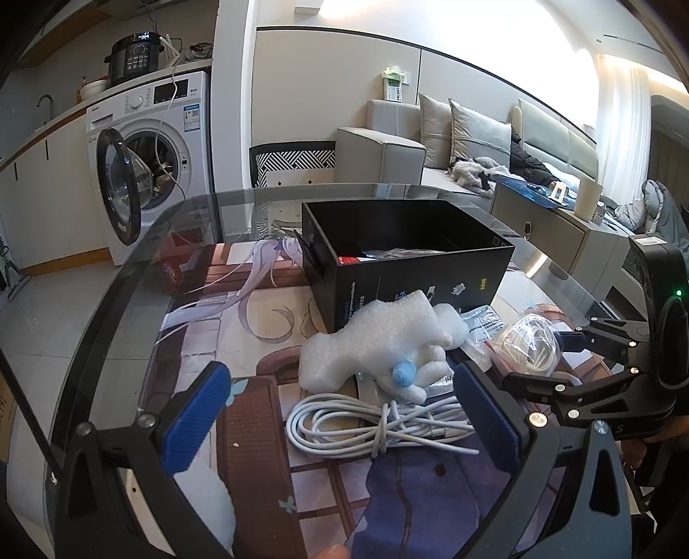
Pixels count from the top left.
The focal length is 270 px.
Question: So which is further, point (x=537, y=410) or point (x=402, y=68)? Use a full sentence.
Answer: Depth comparison of point (x=537, y=410) and point (x=402, y=68): the farther is point (x=402, y=68).

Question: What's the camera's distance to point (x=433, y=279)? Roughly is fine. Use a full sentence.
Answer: The depth of point (x=433, y=279) is 8 in.

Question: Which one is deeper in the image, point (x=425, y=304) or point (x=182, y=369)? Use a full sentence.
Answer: Of point (x=182, y=369) and point (x=425, y=304), the one sitting further away is point (x=182, y=369).

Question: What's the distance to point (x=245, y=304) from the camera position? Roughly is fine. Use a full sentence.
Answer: Judging by eye, point (x=245, y=304) is 9 in from the camera.

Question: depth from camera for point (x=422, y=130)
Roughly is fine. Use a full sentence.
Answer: The distance between the lens and point (x=422, y=130) is 53 in.

